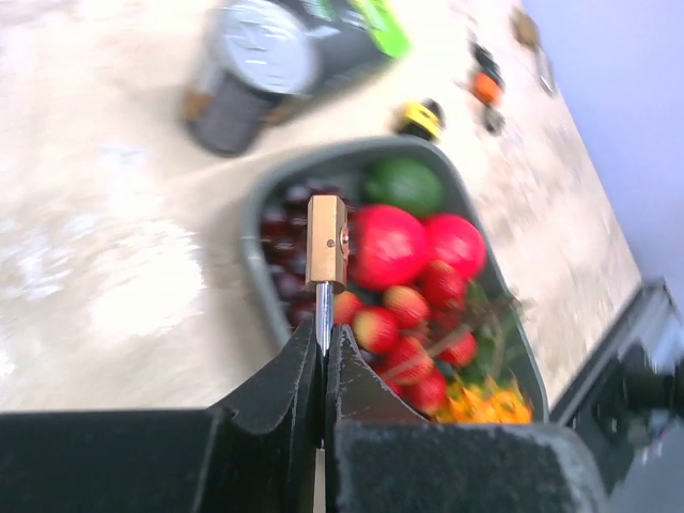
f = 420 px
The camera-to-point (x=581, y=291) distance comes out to six hundred fifty-one millimetres.
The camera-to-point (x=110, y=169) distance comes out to three hundred eleven millimetres.
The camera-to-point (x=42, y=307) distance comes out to two hundred seventy millimetres.
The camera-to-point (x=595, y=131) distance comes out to seven hundred eighty-five millimetres.
